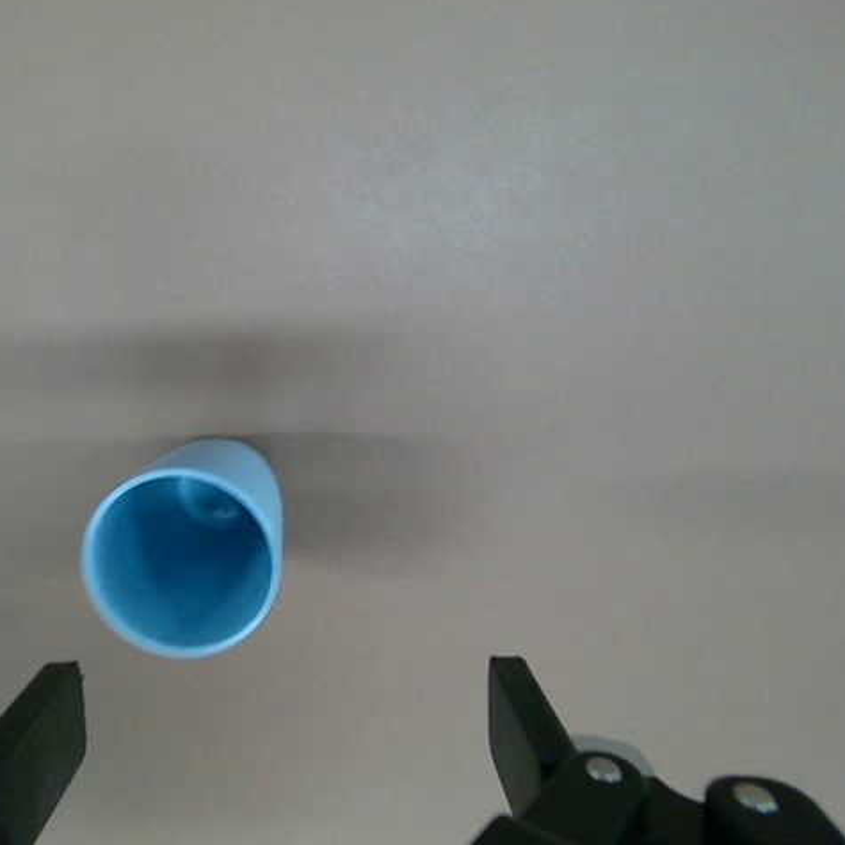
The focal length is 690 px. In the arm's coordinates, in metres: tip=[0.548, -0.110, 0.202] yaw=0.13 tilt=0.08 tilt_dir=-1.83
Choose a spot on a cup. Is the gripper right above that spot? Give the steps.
Cup: pixel (185, 545)
Where the gripper would land: (319, 458)
Gap right in the picture: about -0.069 m
Gap up in the picture: about -0.040 m
Picture right, in the arm's axes = (cos(yaw), sin(yaw)) = (cos(0.13), sin(0.13)) = (0.992, 0.130)
Picture up, in the arm's axes = (-sin(yaw), cos(yaw)) = (-0.130, 0.992)
Move = gap right * picture right + gap up * picture up = -0.069 * (0.992, 0.130) + (-0.040) * (-0.130, 0.992) = (-0.063, -0.049) m
New position = tip + move = (0.548, -0.110) + (-0.063, -0.049) = (0.485, -0.159) m
Length of the move = sqrt((-0.063)^2 + (-0.049)^2) = 0.080 m
Lined up (within 0.02 m)? 0.080 >= 0.02, so no
